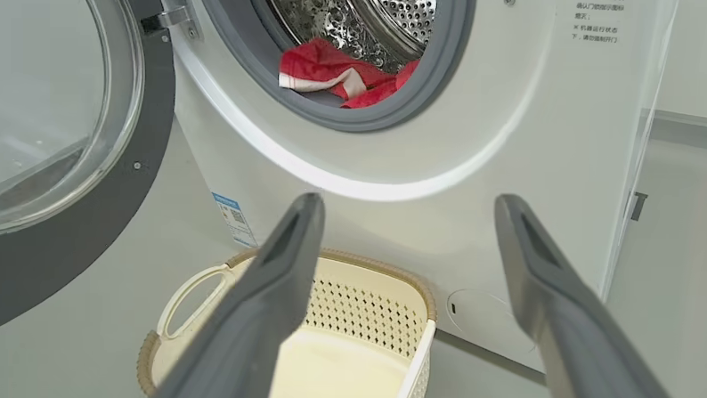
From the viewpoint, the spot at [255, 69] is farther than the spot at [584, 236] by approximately 159 mm.
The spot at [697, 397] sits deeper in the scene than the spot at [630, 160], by 134 mm.
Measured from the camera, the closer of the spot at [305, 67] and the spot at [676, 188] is the spot at [305, 67].
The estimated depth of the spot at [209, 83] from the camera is 578 mm.
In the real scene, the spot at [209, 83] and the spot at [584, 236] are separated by 473 mm, point to point.
